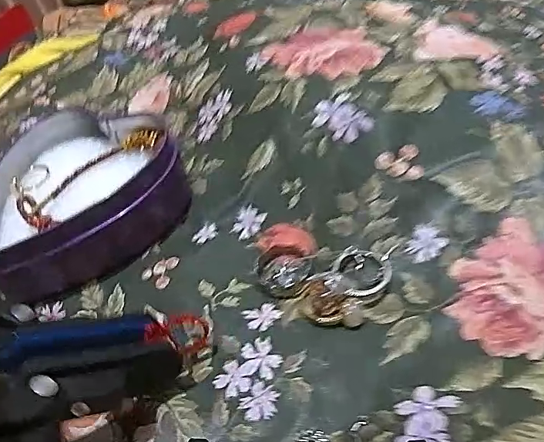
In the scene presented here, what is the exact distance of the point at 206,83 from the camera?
0.853 feet

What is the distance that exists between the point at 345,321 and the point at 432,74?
132 millimetres

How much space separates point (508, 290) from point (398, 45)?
0.499ft

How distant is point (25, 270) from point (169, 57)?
18.3 cm

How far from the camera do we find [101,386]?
0.408ft

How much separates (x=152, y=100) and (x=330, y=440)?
224mm

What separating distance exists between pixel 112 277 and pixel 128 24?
269 mm

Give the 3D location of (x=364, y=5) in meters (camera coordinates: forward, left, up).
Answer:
(0.283, -0.055, 0.143)

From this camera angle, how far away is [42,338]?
12.9 centimetres

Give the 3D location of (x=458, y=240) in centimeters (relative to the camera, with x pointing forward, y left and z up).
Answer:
(16.9, -6.9, -0.5)

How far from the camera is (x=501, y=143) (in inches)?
7.09

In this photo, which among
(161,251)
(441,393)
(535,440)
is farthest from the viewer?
(161,251)

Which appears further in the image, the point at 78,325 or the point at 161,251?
the point at 161,251

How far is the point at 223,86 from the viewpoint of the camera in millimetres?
252

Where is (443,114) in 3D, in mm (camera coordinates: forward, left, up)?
(198, -73, 50)

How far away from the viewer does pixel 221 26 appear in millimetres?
300

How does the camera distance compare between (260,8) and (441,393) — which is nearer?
(441,393)

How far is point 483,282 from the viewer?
0.513 feet

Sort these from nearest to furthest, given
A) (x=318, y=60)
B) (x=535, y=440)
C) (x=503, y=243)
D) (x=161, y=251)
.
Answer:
1. (x=535, y=440)
2. (x=503, y=243)
3. (x=161, y=251)
4. (x=318, y=60)

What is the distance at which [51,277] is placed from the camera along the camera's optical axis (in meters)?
0.186

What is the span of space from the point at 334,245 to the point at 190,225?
6.7 cm

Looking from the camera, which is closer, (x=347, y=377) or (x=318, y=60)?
(x=347, y=377)

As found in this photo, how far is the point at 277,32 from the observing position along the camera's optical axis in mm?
266
